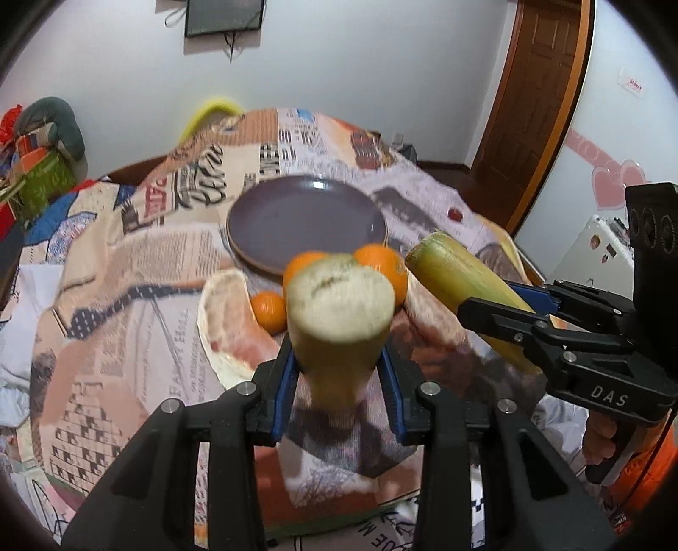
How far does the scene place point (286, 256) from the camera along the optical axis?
273mm

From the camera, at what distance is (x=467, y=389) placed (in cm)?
18.6

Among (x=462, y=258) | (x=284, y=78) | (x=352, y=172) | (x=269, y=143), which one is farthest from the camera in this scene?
(x=284, y=78)

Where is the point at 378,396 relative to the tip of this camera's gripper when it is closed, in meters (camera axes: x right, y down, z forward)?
(0.030, 0.058, 0.051)

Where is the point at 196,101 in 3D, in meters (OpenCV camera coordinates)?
(-0.781, -0.935, 1.029)

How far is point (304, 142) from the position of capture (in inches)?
22.59

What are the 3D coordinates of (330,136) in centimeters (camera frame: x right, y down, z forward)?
(-2.4, -35.7, 61.5)

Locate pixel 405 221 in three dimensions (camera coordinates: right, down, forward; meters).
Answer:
(0.092, -0.073, 0.356)

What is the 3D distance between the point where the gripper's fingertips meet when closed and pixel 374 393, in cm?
8.1

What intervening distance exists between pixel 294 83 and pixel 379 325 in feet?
5.231

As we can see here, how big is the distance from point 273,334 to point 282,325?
0.010 metres

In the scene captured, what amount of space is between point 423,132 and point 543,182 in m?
1.089

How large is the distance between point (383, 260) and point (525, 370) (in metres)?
0.145

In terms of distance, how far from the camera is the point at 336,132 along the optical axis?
25.01 inches

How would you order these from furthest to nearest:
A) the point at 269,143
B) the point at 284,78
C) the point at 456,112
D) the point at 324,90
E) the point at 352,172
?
the point at 456,112 → the point at 324,90 → the point at 284,78 → the point at 269,143 → the point at 352,172

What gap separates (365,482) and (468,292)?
0.464ft

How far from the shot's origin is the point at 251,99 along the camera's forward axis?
1170 mm

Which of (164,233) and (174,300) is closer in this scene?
(174,300)

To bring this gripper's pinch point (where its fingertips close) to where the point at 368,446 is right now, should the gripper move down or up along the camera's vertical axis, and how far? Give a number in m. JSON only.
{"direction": "down", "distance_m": 0.085}

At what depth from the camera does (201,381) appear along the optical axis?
16.5 cm

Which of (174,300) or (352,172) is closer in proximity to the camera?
(174,300)

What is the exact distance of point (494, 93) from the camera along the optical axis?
1.545 m

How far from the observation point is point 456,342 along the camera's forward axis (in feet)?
0.703

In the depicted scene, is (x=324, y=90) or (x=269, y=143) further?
(x=324, y=90)

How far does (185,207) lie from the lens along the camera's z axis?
31.6 centimetres

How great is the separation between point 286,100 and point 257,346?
153.6 cm

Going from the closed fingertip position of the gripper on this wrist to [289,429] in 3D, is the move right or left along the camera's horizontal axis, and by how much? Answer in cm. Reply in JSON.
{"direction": "left", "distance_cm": 3.4}
